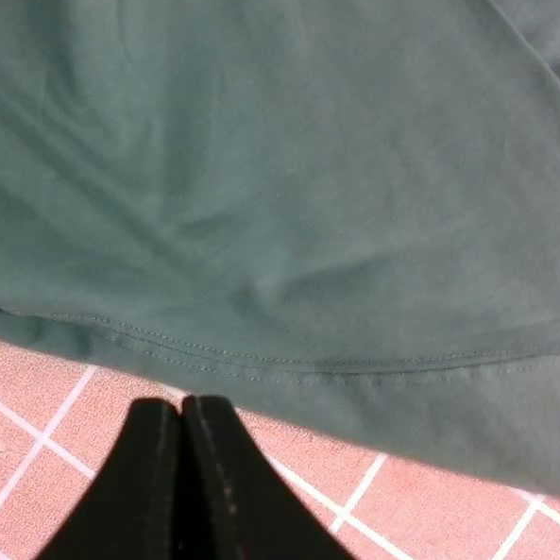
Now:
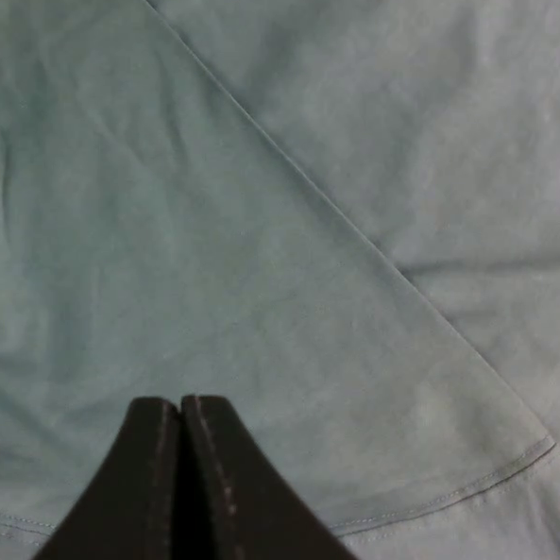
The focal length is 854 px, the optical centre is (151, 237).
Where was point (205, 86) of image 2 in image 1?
out of view
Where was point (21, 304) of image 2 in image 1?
[134, 107]
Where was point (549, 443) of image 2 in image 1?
out of view
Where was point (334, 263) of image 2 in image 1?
[489, 75]
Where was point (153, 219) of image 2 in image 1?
[283, 19]
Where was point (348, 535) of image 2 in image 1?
[485, 367]
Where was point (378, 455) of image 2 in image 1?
[521, 287]
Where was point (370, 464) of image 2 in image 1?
[511, 296]
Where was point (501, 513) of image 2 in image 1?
out of view
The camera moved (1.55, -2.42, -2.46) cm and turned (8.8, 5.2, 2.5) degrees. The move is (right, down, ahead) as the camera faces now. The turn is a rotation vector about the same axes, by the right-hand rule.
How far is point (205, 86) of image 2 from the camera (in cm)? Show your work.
In image 1: out of view, so can't triangulate
Depth: about 35.3 cm
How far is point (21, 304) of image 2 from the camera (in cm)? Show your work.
In image 1: (134, 107)
Lens distortion: small
With the camera's turn undone = (134, 107) rotated by (-8.8, -5.2, -2.5) degrees = (54, 241)
Shift in y = 241 - 304 = -63 px
Pixels from centre = 241 - 237 = 4 px
Depth = (focal length * move down - pixels from centre * move ahead) / shift = (854 * (-2.42) - 4 * (-2.46)) / (-63) = (-2066.68 - (-9.84)) / (-63) = -2056.84 / (-63) = 32.6 cm
